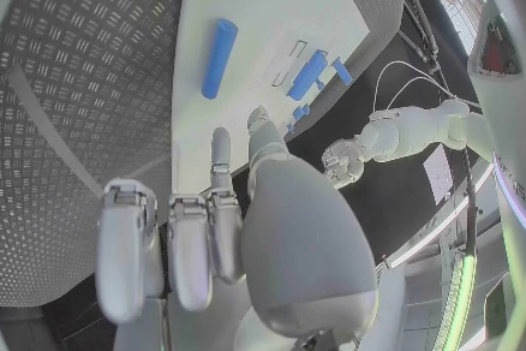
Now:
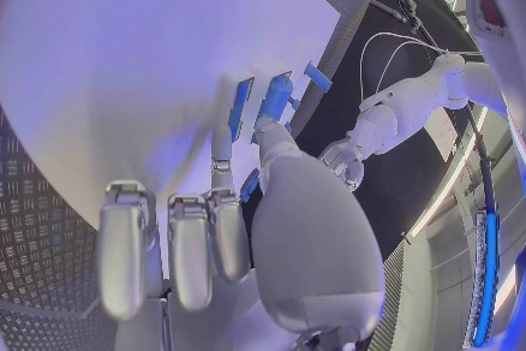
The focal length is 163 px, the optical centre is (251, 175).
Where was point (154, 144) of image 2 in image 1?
[242, 50]
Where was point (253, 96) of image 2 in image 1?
[301, 58]
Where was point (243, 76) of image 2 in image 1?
[302, 38]
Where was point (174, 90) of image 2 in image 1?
[267, 23]
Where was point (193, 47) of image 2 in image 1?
[286, 5]
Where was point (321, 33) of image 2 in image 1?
[351, 37]
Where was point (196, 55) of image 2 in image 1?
[285, 10]
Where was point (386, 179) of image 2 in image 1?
[379, 197]
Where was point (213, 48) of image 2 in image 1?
[293, 12]
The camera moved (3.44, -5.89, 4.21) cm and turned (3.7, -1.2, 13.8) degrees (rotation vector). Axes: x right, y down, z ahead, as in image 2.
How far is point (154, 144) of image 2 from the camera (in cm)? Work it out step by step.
Match in image 1: (242, 50)
Lens distortion: too large to triangulate
Depth by eye ≈ 8.8 cm
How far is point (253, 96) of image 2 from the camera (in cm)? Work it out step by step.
Match in image 1: (301, 58)
Lens distortion: too large to triangulate
Depth by eye ≈ 13.1 cm
